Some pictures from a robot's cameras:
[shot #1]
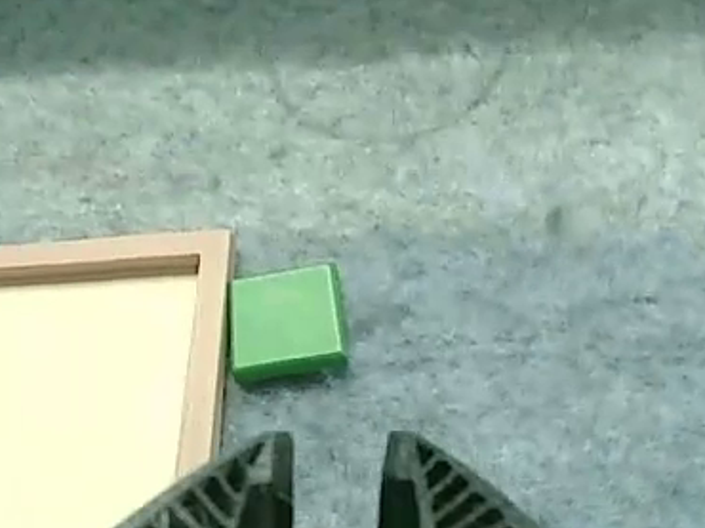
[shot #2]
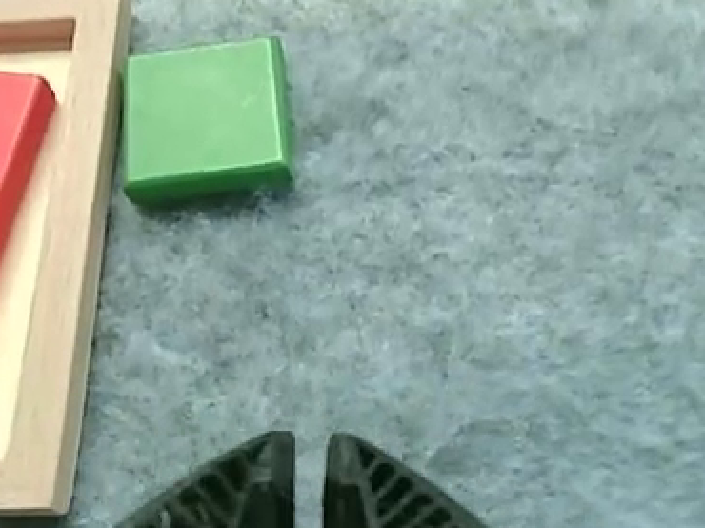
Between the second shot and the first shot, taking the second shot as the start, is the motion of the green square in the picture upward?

no

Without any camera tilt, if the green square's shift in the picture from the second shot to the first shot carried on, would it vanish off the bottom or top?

bottom

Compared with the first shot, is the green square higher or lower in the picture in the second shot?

higher

